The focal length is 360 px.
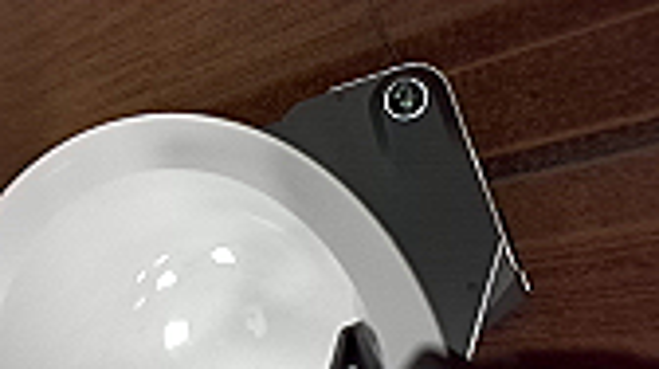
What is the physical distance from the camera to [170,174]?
150 mm

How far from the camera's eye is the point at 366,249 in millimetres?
134

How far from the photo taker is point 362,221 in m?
0.133

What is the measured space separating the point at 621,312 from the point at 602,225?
0.140 m

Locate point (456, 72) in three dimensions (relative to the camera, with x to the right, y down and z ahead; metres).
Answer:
(0.245, -0.214, 0.677)

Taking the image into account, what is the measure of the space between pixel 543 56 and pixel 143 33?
0.959m

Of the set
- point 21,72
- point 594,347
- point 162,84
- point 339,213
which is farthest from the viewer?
point 21,72

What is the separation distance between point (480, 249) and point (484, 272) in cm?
2.4

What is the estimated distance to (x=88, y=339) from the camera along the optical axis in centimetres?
15.5

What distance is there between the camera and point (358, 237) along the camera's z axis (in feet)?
0.443

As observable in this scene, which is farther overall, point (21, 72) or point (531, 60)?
point (21, 72)

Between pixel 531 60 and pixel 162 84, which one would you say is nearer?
pixel 531 60

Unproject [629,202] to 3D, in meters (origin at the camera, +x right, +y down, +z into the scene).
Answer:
(0.490, 0.029, 0.575)

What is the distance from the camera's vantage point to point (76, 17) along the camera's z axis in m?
1.056

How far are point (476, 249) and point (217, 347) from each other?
29.9 cm

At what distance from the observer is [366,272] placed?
0.135 meters

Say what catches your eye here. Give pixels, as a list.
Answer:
- white bowl [178, 264]

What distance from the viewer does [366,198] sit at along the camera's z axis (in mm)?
431
